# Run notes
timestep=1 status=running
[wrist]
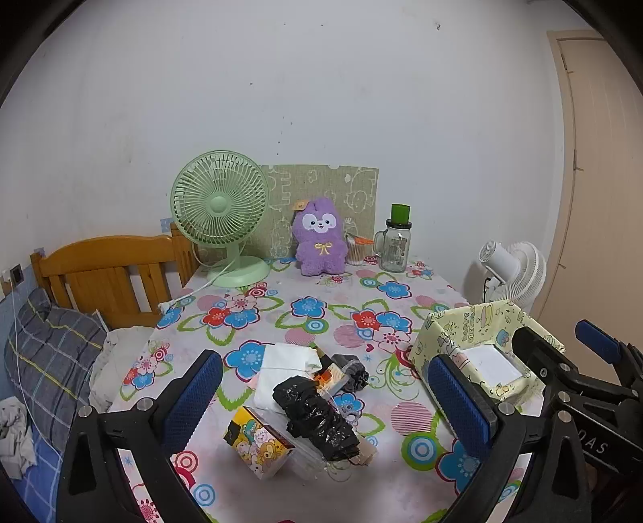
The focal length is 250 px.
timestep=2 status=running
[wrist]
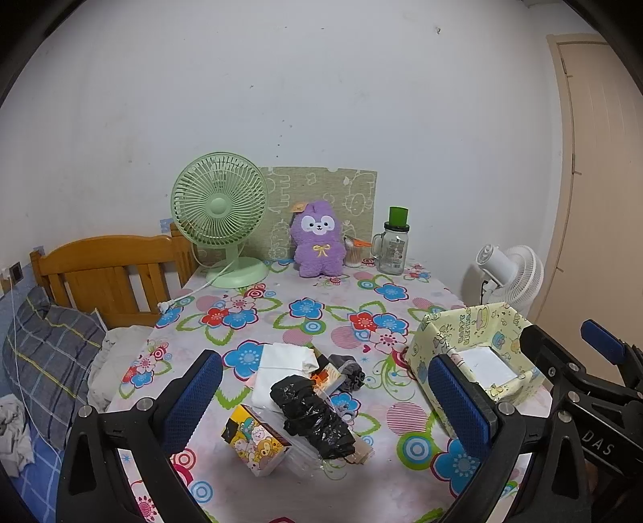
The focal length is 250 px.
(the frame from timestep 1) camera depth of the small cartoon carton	20.6 cm
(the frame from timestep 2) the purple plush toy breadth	12.7 cm
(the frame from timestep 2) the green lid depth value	62.3 cm
